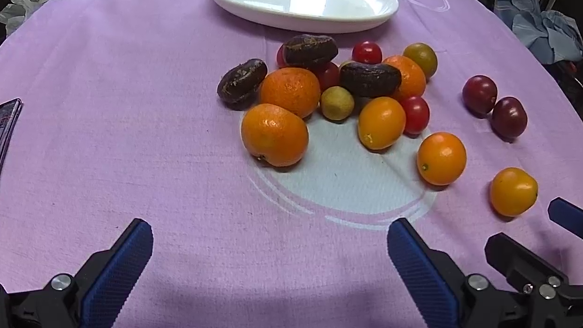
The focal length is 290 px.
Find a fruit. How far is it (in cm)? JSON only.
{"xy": [274, 134], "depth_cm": 16.7}
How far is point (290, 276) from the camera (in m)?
0.14
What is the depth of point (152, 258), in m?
0.15
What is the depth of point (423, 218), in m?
0.17
